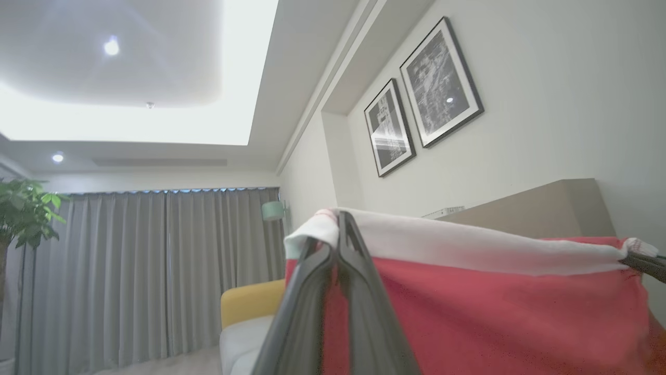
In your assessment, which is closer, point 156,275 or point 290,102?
point 290,102

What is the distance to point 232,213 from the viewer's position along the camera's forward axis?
3.66 m

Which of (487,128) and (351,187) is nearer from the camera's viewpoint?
(487,128)

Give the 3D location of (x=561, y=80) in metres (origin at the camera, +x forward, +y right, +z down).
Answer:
(0.941, 0.882, -0.460)

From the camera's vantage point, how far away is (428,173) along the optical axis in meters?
1.58

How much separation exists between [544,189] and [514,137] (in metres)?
0.42

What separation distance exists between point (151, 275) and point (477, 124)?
3693 millimetres

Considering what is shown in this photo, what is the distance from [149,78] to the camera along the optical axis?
206.3 cm

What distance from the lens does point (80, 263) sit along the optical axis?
280.1 cm

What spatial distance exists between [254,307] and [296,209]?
121.7cm

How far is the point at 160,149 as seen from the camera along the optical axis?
296.5cm

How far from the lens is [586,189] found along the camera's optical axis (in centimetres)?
80.9

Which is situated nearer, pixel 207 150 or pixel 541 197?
pixel 541 197

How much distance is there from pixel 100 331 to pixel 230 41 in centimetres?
333.3

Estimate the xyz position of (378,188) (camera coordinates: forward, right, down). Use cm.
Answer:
(207.2, 36.5, -8.4)

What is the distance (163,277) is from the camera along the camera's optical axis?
3092mm

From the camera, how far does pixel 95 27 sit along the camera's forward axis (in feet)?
5.21

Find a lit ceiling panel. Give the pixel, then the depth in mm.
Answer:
[130, 104], 2288 mm
